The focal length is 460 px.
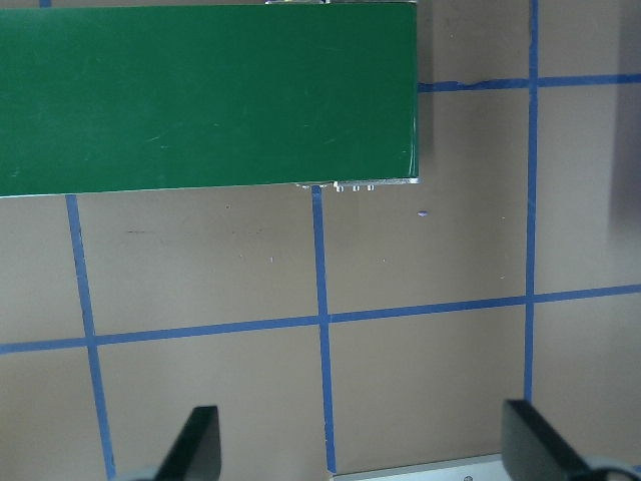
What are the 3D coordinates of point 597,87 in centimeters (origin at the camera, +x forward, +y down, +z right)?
(49.9, -16.5, 29.5)

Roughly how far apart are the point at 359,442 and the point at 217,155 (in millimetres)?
364

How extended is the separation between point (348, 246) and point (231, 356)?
0.174 metres

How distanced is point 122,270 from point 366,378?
0.289 m

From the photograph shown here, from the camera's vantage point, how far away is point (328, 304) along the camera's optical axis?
50.6cm

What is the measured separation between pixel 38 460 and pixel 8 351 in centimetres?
12.8

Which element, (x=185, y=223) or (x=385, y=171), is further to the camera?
(x=185, y=223)

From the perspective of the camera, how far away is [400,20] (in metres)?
0.398

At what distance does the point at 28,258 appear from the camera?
463 mm

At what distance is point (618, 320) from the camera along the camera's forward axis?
55.1 centimetres

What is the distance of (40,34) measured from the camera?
1.212 feet

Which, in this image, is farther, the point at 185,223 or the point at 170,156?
the point at 185,223

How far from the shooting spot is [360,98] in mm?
405

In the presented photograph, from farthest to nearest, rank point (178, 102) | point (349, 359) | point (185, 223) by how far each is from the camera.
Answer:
1. point (349, 359)
2. point (185, 223)
3. point (178, 102)

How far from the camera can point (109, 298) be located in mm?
479

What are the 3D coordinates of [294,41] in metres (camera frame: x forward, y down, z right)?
(0.392, -0.168, -0.025)

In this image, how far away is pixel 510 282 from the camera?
52.6 centimetres

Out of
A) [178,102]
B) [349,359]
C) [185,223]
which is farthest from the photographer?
[349,359]

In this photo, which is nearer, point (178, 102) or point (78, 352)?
point (178, 102)

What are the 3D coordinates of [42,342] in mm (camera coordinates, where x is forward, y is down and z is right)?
(479, 106, -293)

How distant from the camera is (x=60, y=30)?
37.0 centimetres

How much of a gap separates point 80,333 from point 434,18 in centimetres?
48.6

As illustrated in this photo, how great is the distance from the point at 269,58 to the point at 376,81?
0.093m
